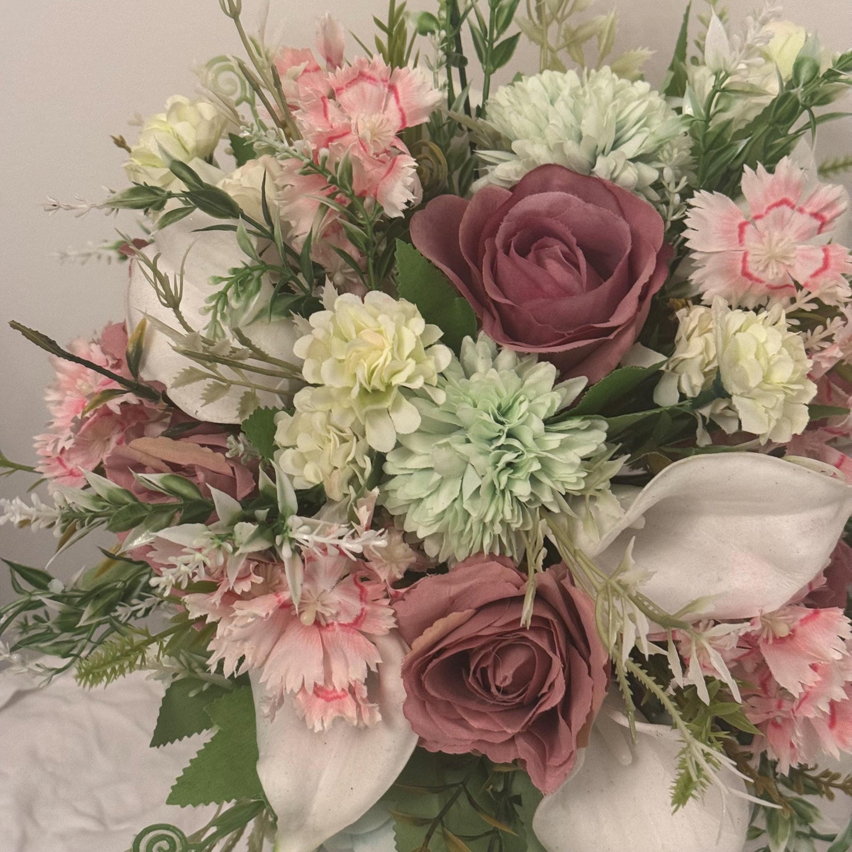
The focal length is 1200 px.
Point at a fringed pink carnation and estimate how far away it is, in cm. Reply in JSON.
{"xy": [308, 637], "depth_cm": 35.3}
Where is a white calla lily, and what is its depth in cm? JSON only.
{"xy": [193, 304], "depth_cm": 37.7}
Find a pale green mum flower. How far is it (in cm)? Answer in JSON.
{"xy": [491, 454], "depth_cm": 33.7}
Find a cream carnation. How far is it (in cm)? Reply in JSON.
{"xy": [585, 128], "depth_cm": 35.7}
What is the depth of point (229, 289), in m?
0.353
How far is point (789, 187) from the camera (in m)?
0.354
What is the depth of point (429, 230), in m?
0.358
